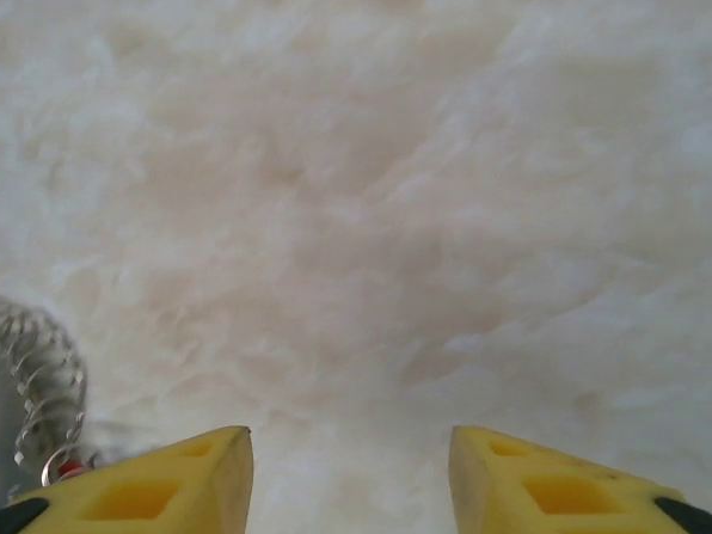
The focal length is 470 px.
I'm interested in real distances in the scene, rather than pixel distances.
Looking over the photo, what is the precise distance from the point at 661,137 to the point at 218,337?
9.07 inches

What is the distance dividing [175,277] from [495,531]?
0.634ft

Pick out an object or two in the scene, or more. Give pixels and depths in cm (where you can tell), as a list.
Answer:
- small red tag (72, 466): 19.7 cm
- keyring (44, 380)

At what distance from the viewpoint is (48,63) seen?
0.284m

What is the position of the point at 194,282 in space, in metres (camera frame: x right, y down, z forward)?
(-0.078, 0.007, 0.224)

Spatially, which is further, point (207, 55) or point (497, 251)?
point (207, 55)

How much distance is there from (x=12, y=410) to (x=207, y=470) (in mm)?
195

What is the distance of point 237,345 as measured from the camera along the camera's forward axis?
211mm

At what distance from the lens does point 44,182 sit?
0.253 m

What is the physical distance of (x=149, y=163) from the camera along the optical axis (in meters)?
0.251

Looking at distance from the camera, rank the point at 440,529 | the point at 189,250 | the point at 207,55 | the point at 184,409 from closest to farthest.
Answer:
the point at 440,529 → the point at 184,409 → the point at 189,250 → the point at 207,55

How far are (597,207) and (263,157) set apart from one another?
0.541ft

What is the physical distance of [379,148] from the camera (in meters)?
0.239

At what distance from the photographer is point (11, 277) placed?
23.5cm

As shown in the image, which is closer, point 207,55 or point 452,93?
point 452,93

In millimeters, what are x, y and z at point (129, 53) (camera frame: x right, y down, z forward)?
(-137, -129, 280)

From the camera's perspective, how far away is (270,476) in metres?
0.191

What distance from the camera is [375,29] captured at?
26.7cm
